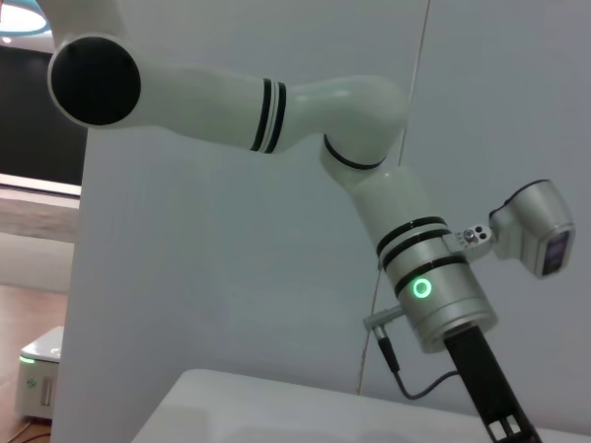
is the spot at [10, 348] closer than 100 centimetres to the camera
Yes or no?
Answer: No
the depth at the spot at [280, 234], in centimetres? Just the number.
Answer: 68.1
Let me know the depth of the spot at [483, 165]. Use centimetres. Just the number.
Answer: 67.0
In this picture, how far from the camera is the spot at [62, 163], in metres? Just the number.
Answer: 4.135
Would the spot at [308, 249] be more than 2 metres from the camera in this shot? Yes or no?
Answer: No
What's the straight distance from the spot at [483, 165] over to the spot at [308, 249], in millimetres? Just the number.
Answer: 218
